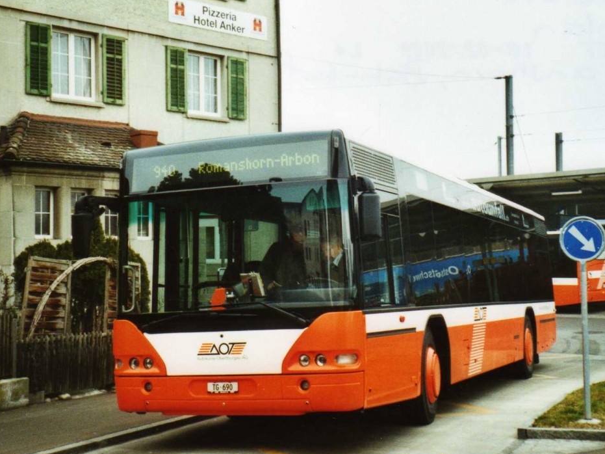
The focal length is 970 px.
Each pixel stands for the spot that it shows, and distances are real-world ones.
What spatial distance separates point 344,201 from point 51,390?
6.48 meters

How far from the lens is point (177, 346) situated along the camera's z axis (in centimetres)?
898

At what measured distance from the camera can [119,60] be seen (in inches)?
1003

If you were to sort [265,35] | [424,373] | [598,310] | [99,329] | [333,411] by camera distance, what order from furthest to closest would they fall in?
[598,310] > [265,35] > [99,329] > [424,373] > [333,411]

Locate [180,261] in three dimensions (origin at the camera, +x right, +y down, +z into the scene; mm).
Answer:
(-1149, 327, 9128)

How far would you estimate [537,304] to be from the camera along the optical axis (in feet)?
54.6

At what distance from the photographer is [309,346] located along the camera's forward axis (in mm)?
8491

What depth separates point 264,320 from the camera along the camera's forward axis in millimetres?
8636

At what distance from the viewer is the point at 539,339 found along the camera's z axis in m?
16.7

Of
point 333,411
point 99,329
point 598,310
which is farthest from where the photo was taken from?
point 598,310

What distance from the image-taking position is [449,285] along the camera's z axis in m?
11.6

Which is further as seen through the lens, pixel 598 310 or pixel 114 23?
pixel 598 310

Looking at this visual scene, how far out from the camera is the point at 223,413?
8841 millimetres

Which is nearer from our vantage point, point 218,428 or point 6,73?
point 218,428

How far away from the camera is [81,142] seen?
23841 mm

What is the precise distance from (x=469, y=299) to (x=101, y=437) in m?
4.98

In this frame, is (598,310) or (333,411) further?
(598,310)

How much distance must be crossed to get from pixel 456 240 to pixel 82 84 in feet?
50.1

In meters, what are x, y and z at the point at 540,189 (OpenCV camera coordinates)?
(9.36, -1.47, 38.16)

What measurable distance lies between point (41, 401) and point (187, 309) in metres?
5.03

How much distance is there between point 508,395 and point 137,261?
611 cm

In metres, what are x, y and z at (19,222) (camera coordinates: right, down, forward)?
(-6.49, -0.10, 22.26)

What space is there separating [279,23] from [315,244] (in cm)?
2190
